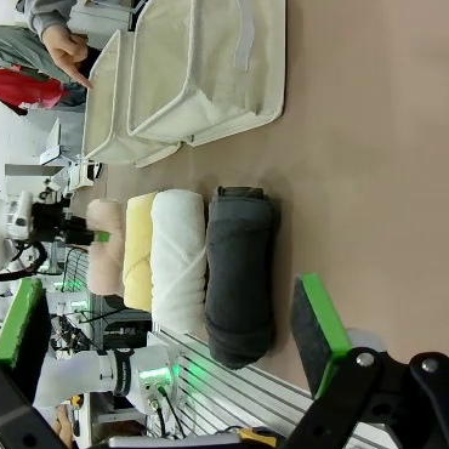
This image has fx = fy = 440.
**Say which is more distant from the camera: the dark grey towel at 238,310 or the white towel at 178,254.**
That's the white towel.

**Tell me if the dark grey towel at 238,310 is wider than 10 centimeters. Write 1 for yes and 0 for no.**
0

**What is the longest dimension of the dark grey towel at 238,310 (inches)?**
About 8.3 inches.

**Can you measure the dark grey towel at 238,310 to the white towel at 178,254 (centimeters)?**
approx 18.5 centimeters

